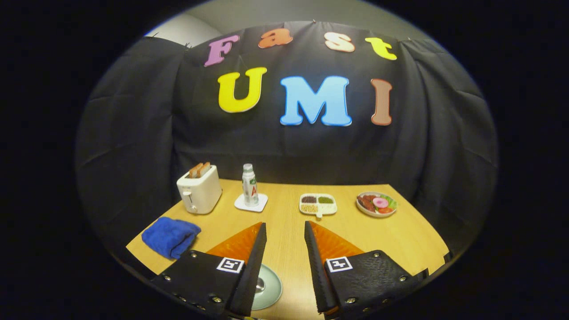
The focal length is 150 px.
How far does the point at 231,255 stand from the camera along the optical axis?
7.4 centimetres

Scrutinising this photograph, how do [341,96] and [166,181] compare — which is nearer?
[341,96]

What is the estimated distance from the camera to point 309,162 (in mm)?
764

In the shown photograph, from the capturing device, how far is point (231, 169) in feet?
2.710

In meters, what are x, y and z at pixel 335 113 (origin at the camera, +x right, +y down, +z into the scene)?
(0.231, -0.293, 0.637)

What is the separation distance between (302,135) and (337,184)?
0.375 metres

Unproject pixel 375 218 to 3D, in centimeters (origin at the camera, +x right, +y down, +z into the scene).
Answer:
(34.1, 23.6, 45.7)

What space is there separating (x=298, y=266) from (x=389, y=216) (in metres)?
0.421

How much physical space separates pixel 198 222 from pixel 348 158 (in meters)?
0.775

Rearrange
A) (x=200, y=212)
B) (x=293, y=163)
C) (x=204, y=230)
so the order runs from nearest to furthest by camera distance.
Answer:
(x=204, y=230), (x=200, y=212), (x=293, y=163)

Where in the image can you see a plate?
(272, 291)

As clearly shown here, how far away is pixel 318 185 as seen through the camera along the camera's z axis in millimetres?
819

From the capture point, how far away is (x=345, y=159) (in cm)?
73.2

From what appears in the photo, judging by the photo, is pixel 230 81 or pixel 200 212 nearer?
pixel 200 212

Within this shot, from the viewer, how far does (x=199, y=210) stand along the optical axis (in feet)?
1.510

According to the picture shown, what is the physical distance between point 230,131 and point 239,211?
479mm

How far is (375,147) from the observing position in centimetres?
68.0

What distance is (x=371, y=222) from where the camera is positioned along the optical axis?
17.47 inches
